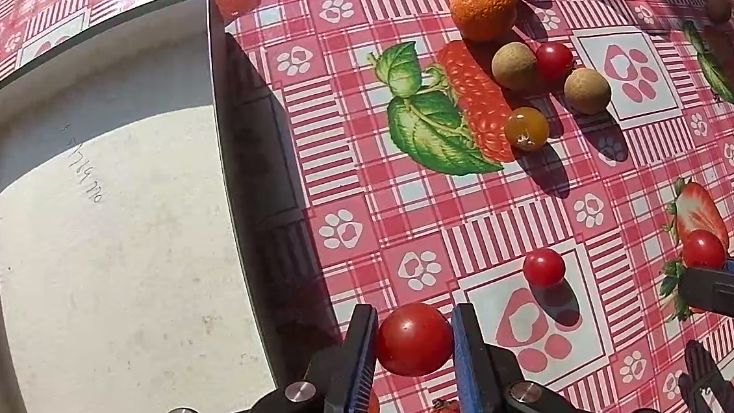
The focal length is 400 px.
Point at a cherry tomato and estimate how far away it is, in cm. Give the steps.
Position in the image: (416, 338)
Edge pixels: (414, 303), (414, 376)
Apparent size = 376 − 303 = 73 px
Physical size ≈ 2.1 cm
Depth = focal length × physical size / apparent size = 400 × 2.1 / 73 = 11.5 cm
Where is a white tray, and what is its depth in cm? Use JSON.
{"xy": [102, 291], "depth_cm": 15.3}
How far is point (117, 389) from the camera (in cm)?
14.5
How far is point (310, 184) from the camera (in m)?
0.184
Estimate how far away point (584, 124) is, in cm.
21.3
